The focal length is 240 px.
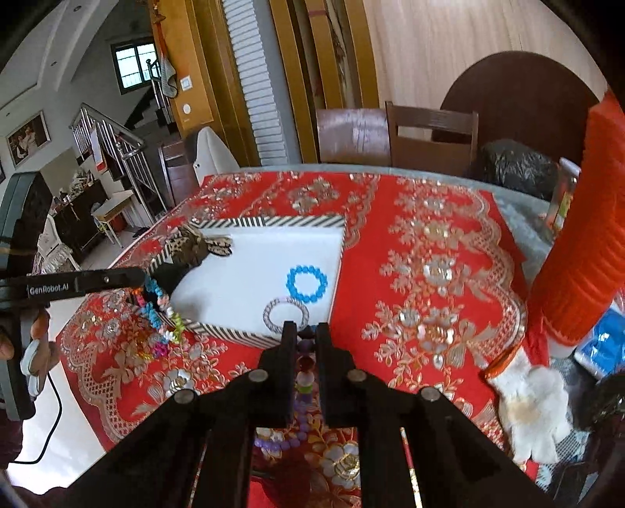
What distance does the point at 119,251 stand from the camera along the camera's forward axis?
7.119 feet

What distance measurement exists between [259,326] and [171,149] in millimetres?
1247

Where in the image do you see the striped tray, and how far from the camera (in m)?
(272,222), 0.417 m

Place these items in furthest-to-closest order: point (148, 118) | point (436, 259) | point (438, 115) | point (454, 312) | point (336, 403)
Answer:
point (148, 118) → point (438, 115) → point (436, 259) → point (454, 312) → point (336, 403)

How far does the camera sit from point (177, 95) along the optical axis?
3.326ft

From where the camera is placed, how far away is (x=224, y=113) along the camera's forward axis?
1.076 metres

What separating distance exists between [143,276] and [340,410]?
19.5cm

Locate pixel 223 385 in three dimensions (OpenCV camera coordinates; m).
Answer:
(-0.089, 0.134, 0.238)

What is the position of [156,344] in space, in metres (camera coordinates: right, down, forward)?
(-0.212, 0.111, 0.289)

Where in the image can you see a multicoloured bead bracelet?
(304, 376)

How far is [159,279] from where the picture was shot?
0.343 metres

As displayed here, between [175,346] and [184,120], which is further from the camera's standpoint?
[184,120]

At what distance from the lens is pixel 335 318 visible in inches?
11.22

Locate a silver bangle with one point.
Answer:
(285, 313)

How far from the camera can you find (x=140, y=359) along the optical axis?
0.895 feet

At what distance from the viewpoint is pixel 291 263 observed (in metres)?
0.366

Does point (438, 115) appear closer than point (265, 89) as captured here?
Yes

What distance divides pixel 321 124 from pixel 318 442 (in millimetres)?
1158

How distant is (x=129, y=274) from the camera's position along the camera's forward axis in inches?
6.61

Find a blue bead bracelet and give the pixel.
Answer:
(306, 283)

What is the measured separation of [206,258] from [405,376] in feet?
1.217
